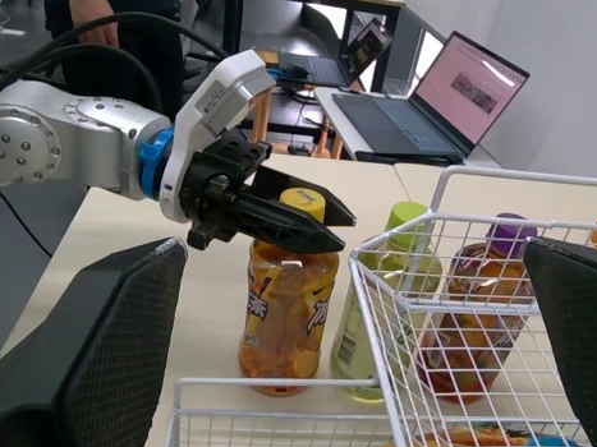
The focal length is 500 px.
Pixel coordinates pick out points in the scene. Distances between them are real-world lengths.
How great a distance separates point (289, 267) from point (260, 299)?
34 mm

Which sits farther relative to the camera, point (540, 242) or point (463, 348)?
point (463, 348)

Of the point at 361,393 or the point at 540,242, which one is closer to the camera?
the point at 540,242

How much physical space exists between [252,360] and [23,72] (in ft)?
0.85

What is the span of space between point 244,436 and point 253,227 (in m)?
0.15

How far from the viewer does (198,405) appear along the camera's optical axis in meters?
0.36

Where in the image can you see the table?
(205,319)

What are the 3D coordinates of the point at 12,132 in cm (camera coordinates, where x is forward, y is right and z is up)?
(30.1, -17.1, 5.5)

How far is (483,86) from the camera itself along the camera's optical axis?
1097 mm

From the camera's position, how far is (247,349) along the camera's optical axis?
370 millimetres

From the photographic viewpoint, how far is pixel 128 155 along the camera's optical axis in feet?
1.04

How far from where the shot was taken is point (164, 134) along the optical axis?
12.81 inches

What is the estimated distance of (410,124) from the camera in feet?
3.85

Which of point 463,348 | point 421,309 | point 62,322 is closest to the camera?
point 62,322

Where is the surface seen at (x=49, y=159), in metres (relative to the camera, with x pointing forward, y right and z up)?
(0.313, -0.154, 0.040)

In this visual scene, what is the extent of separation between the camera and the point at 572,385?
0.09 metres

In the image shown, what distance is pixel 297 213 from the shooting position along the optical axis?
0.31 metres

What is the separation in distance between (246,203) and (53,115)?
13.0cm
